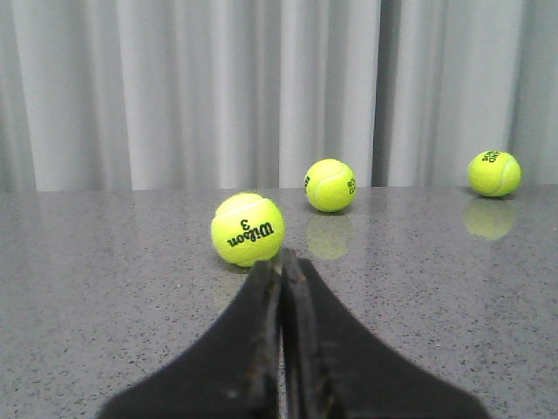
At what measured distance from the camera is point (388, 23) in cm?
63.7

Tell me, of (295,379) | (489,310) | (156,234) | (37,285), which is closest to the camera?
(295,379)

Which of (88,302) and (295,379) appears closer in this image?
(295,379)

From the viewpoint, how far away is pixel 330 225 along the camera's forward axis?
51.0cm

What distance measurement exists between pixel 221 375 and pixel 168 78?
0.646 m

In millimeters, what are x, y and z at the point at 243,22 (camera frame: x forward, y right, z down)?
(626, -53, -244)

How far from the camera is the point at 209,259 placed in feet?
1.370

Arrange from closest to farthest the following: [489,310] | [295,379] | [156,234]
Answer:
[295,379] < [489,310] < [156,234]

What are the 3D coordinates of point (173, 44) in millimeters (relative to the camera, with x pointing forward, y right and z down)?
(649, -161, -219)

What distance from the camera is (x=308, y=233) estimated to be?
0.486m

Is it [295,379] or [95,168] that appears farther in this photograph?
[95,168]

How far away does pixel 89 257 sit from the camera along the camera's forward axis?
428mm

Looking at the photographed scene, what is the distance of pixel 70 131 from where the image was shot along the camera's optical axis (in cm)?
65.8

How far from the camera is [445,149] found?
0.696 m

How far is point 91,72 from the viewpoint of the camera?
2.149 ft

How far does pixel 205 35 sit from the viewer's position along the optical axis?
2.070 feet

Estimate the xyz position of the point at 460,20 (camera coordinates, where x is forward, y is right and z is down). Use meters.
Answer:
(0.642, 0.270, -0.252)

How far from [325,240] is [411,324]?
167mm

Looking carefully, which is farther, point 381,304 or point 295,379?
point 381,304

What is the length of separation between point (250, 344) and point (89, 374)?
233 mm

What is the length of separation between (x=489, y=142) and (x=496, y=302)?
1.321 feet

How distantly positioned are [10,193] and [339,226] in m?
0.513

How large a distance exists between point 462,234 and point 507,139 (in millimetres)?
277
